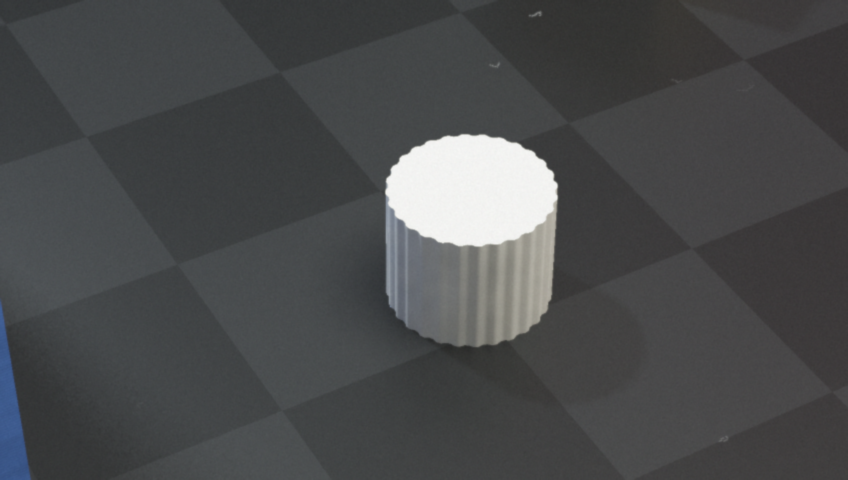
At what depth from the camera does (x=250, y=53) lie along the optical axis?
1.678 feet

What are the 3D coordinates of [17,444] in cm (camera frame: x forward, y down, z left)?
(39.4, 3.7, 7.3)

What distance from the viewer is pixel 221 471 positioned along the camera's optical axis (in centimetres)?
41.4

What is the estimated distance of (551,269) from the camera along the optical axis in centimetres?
44.4

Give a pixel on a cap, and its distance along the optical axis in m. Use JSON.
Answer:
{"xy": [470, 239], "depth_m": 0.423}

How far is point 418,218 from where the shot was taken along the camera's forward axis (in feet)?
1.402

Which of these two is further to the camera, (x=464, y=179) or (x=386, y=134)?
(x=386, y=134)

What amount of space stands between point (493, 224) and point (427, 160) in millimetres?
23

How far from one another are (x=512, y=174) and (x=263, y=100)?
83mm

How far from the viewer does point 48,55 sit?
0.511 metres

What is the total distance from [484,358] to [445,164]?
0.039 m

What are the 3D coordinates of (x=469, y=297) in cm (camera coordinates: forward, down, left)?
(43.1, 1.1, -0.9)

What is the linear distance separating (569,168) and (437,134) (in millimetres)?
31

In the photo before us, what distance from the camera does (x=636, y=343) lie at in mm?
441

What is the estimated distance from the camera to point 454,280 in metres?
0.428

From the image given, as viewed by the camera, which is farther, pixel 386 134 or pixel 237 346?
pixel 386 134

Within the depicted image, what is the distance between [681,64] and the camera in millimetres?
509

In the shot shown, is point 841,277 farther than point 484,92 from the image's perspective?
No
